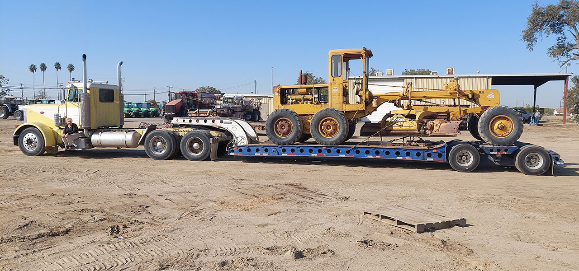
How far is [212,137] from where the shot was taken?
12945 mm

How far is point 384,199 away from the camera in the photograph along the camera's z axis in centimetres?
813

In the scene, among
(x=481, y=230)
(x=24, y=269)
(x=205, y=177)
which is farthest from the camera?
(x=205, y=177)

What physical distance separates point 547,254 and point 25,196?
8.90 meters

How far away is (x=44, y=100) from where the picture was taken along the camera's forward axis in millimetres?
38562

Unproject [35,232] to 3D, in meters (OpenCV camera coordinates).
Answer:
(-3.59, 1.37, 5.84)

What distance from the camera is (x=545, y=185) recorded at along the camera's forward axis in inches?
374

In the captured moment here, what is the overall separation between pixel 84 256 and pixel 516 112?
10299mm

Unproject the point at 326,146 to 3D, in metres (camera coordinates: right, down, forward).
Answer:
(1.04, 0.31, 11.70)

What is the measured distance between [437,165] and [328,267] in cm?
850

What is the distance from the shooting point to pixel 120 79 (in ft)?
47.8

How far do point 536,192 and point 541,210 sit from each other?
1.70m

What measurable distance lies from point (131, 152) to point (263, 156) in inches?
209

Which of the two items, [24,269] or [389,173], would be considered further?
[389,173]

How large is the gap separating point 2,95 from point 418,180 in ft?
183

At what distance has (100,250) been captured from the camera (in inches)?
204

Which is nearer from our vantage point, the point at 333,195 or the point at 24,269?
the point at 24,269

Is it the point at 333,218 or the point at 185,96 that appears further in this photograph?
the point at 185,96

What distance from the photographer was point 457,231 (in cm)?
613

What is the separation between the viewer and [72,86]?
44.5 ft

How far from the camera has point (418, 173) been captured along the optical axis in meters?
11.1

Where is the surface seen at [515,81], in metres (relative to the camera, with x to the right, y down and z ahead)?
(19.80, -4.77, 36.12)

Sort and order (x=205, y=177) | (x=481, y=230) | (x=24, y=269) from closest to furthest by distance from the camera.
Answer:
1. (x=24, y=269)
2. (x=481, y=230)
3. (x=205, y=177)
